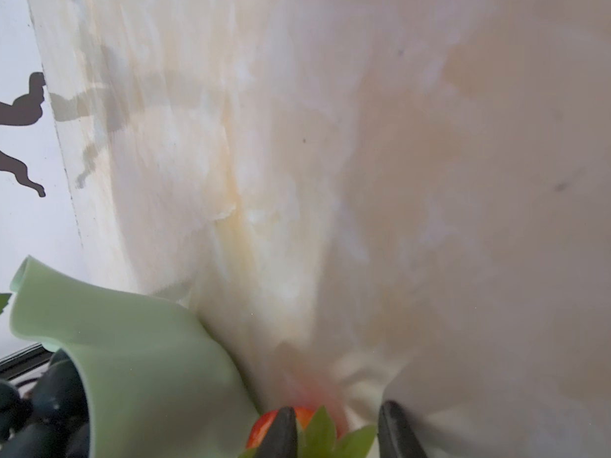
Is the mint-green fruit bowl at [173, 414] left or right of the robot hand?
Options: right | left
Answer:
left
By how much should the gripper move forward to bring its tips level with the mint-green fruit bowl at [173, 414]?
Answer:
1.8 centimeters
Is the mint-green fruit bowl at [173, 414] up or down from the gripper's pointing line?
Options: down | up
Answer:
down
